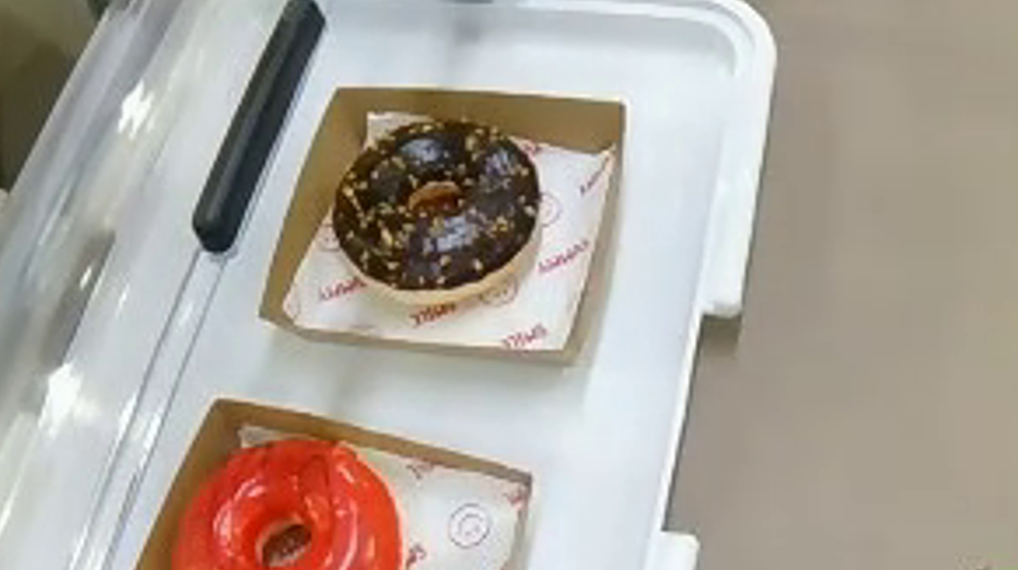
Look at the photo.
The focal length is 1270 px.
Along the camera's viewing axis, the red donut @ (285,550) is 48.1 cm out.
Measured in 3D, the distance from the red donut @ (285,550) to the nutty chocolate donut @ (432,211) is 16.1 cm.
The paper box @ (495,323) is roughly 14.7 cm across.
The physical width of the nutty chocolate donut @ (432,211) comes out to 9.0 cm.
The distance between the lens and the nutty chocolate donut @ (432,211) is 55.0 cm.
